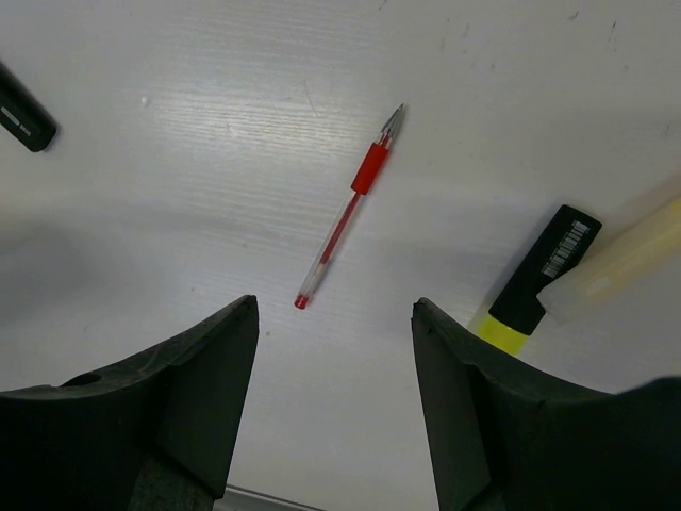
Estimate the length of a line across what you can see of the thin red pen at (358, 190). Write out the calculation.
True size ≈ 13.8 cm
Edge pixels: (298, 306), (404, 104)
Apparent size = √((404 − 298)² + (306 − 104)²) = 228 px
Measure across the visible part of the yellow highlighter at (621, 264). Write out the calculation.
True size ≈ 2.2 cm
Edge pixels: (608, 246), (633, 282)
Apparent size = √((633 − 608)² + (282 − 246)²) = 44 px
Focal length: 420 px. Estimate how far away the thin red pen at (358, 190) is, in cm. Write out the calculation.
Depth = focal length × true size ÷ apparent size = 420 × 13.8 ÷ 228 = 25.4 cm
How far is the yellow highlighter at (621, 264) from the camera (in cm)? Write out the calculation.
Depth = focal length × true size ÷ apparent size = 420 × 2.2 ÷ 44 = 21.0 cm
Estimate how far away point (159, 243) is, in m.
0.282
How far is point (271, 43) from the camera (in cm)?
23.7
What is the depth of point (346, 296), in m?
0.266
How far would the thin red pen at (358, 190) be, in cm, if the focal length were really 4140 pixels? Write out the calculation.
Depth = focal length × true size ÷ apparent size = 4140 × 13.8 ÷ 228 = 250.6 cm
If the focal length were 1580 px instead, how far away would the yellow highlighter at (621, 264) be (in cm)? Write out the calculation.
Depth = focal length × true size ÷ apparent size = 1580 × 2.2 ÷ 44 = 79.0 cm
